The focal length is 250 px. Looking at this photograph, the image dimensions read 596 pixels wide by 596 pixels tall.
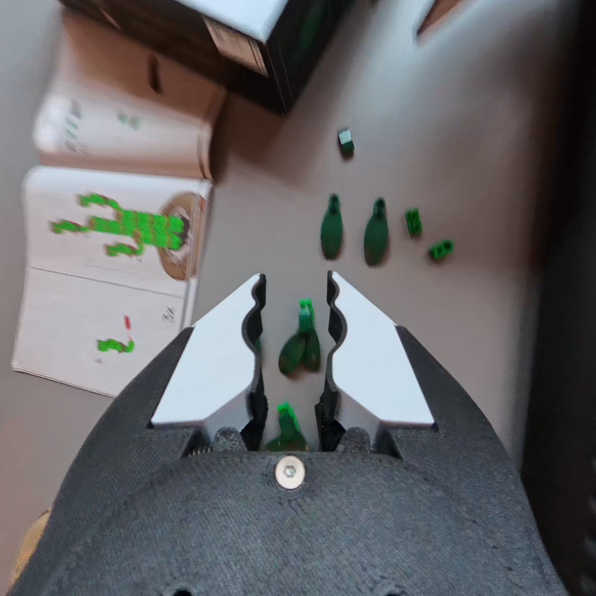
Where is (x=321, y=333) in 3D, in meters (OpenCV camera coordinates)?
(0.018, 0.027, 0.189)

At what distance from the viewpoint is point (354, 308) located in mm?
103

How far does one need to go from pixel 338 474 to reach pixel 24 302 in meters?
0.33

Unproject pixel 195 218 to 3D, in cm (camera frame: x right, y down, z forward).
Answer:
(-8.3, -6.5, 20.3)

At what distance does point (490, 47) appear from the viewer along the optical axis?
16.9 cm

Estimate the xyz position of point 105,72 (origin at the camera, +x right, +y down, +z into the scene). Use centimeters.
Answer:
(-17.2, -20.1, 22.3)

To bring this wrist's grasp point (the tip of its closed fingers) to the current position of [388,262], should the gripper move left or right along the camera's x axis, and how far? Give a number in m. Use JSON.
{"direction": "right", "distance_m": 0.066}

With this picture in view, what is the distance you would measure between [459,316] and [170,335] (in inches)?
8.78

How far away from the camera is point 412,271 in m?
0.18

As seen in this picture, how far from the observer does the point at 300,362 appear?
0.19 meters

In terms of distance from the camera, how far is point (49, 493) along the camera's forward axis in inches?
9.14

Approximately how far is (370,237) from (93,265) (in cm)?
24.0

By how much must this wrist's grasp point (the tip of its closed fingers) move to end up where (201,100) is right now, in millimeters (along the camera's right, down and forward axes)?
(-78, -147, 51)

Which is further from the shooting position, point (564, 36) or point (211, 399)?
point (564, 36)

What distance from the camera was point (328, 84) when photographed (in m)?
0.19

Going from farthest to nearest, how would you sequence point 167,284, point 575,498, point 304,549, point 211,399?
point 167,284
point 575,498
point 211,399
point 304,549

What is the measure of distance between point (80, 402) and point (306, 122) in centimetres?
31.0

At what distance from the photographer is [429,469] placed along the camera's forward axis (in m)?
0.05

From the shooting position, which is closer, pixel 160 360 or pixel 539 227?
pixel 160 360

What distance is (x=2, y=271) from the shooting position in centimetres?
24.6

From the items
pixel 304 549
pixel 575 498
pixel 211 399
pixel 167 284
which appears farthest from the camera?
pixel 167 284

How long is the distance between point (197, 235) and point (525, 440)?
0.881ft

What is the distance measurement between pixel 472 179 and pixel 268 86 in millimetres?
152

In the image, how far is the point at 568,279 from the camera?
0.14m

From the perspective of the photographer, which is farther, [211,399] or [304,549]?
[211,399]

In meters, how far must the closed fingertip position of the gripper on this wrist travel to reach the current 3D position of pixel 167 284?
0.12

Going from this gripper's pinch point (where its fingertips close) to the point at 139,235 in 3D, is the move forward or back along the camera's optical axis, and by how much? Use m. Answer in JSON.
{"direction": "forward", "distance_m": 0.060}
